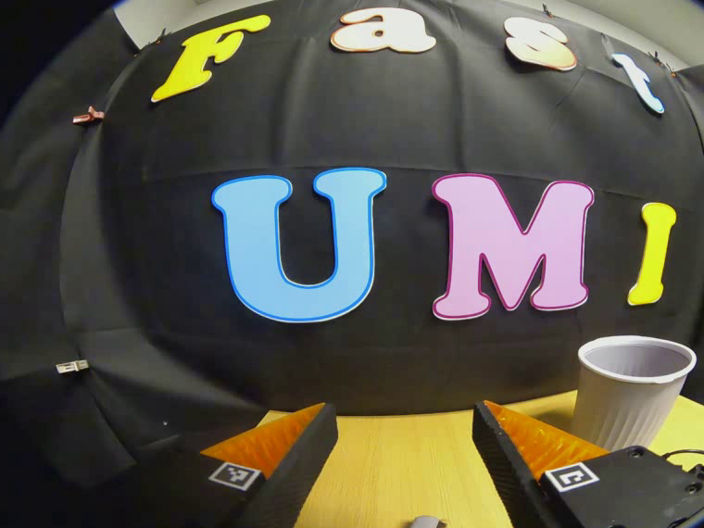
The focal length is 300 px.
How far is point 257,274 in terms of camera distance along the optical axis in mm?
535

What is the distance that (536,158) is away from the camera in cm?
47.3

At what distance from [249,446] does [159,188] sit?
653 mm

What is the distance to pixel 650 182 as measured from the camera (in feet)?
1.33

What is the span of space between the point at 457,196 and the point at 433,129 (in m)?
0.16

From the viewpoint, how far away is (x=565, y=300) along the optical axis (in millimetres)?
487

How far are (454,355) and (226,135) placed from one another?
689mm

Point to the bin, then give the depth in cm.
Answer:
[632, 389], 23.0 cm

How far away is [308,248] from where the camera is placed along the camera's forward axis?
527mm

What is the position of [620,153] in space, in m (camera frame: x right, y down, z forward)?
(0.596, -0.306, 0.424)

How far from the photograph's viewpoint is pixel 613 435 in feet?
0.79

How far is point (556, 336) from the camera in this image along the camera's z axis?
1.653ft

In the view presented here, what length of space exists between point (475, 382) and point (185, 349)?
2.143 ft

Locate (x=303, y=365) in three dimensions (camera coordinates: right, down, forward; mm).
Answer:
(-106, 232, 570)

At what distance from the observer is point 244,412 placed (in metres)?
0.60
